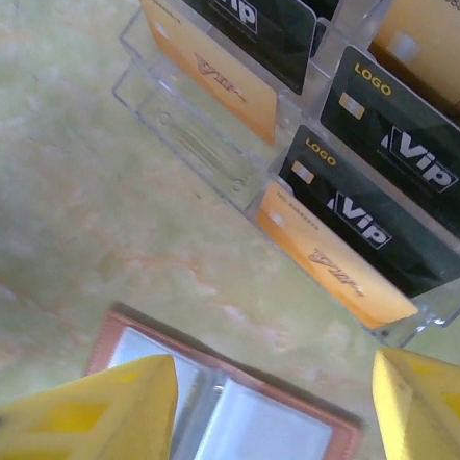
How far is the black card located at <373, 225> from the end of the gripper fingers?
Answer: Measured from the fingertips, the black card located at <373, 225> is 9.3cm away.
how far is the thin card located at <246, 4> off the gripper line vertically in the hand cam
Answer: The gripper's vertical error to the thin card located at <246, 4>, expressed in its own frame, is 7.9cm up.
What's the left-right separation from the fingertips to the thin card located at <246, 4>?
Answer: Taken left-right from the claw, the thin card located at <246, 4> is located 1.0cm to the left.
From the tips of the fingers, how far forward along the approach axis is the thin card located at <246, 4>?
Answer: In the pointing direction, the distance still to close between the jaws and the thin card located at <246, 4> is 10.6cm.
